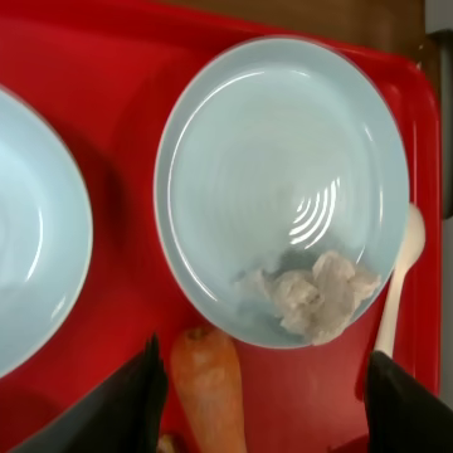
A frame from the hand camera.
In a right-to-left scan of the image, is the red tray at (97, 61) met after or before the midpoint? -> After.
Moving sideways, through which edge could the red tray at (97, 61) leave the frame after the shorter trip: right or left? -> Left.
